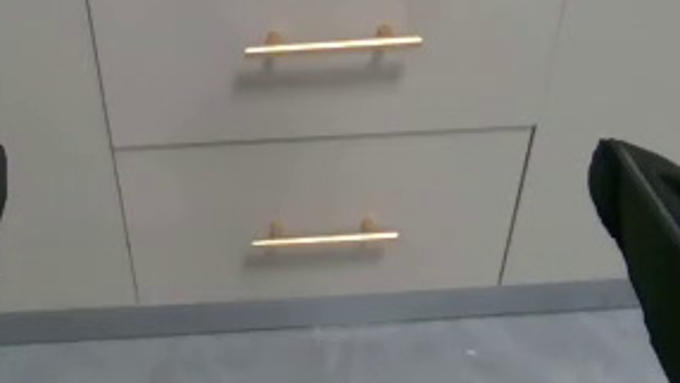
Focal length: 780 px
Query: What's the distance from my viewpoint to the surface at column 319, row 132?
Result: Somewhere near 79.2 cm.
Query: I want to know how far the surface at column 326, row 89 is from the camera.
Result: The depth is 76.0 cm.
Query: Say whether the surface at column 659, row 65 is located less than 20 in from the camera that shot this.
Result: no
